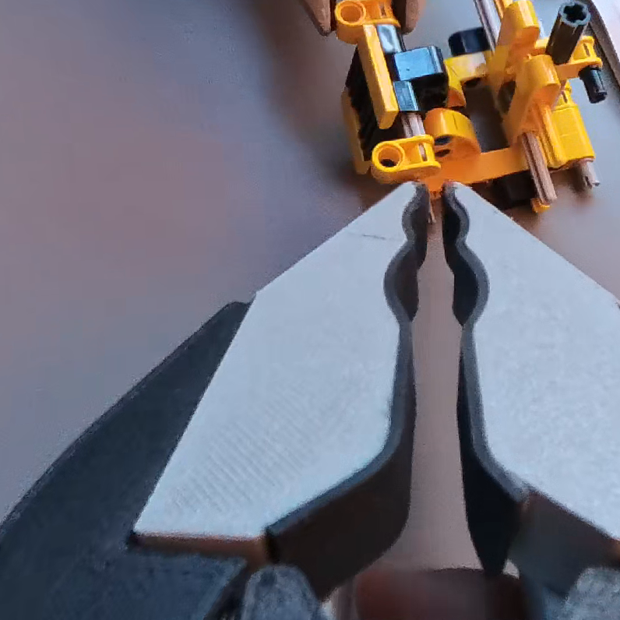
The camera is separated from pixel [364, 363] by 87 mm.
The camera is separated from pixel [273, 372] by 87 mm.
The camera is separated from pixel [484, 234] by 108 mm.
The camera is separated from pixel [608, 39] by 173 mm.
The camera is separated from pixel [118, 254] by 187 mm.
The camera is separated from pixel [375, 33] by 145 mm.
